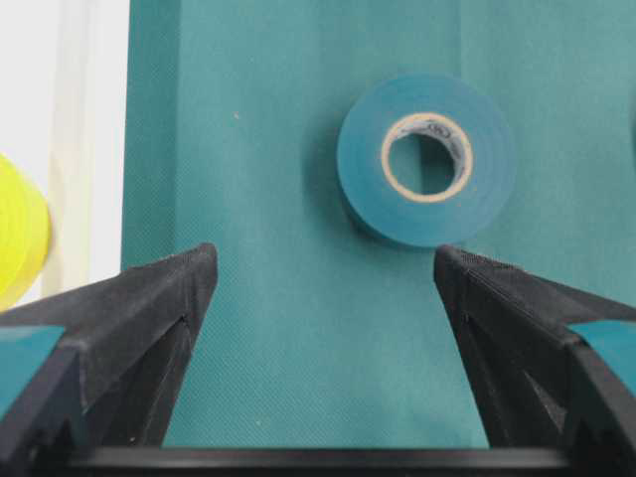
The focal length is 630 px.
1. How far into the scene is point column 272, row 231, counting from the camera (metres)? Roughly is fine. Answer in JSON.
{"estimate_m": 0.26}
2. Looking at this photo, what's the depth of point column 544, row 270 (metres)? Roughly is fine. Answer in JSON.
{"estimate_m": 0.26}
3. How far does the camera sit from point column 257, row 203 (metres)? Roughly is fine. Answer in JSON.
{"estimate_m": 0.26}
4. How distant is point column 272, row 231 from point column 544, row 270 (metres)? Roughly is fine. Answer in JSON.
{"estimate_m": 0.11}
